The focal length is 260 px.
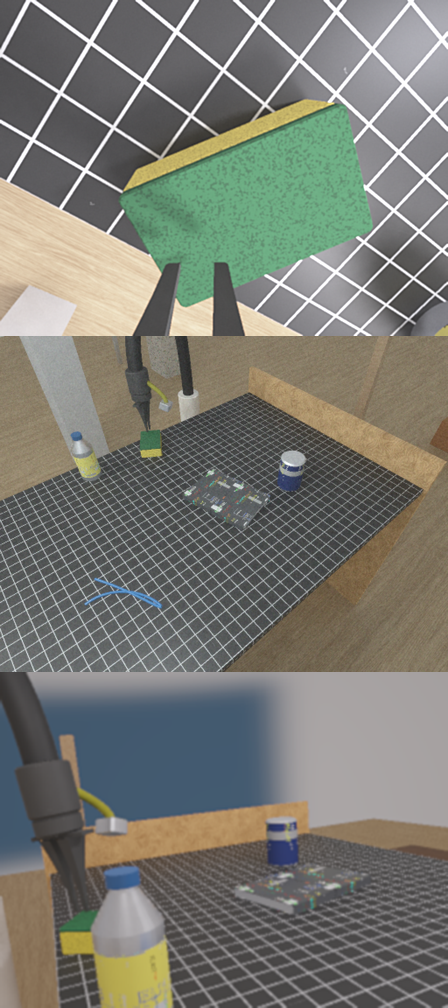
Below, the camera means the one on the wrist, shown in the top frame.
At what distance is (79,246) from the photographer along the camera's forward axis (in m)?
1.03

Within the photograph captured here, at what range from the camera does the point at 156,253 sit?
0.12 meters

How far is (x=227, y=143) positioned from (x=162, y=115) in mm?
44

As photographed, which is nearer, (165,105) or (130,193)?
(130,193)

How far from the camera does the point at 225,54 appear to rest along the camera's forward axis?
0.454 ft

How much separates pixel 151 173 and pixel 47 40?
81mm

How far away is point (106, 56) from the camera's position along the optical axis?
0.432ft

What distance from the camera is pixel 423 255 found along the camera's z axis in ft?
0.65

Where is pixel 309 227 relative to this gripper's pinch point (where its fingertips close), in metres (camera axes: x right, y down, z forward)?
(0.054, -0.012, 0.017)

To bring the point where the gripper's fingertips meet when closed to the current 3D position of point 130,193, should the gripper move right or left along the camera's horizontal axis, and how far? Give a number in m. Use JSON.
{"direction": "left", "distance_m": 0.029}

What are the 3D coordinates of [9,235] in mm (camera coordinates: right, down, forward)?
(-800, 253, 980)

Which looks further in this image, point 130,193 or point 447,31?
point 447,31

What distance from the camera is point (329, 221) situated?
0.432 feet

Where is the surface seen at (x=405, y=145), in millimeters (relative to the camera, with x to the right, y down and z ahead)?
(116, -14, 168)

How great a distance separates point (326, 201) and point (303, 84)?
6.7 centimetres

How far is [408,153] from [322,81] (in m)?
0.08

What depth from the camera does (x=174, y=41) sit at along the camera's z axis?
0.438 ft

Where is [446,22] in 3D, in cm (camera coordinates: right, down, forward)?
(12.5, -8.2, 14.7)

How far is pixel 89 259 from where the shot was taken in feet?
3.44

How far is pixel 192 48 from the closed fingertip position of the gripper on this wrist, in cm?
10.6

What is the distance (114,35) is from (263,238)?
0.12 meters

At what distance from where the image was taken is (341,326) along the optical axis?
8.29 inches

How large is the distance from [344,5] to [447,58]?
0.240 ft
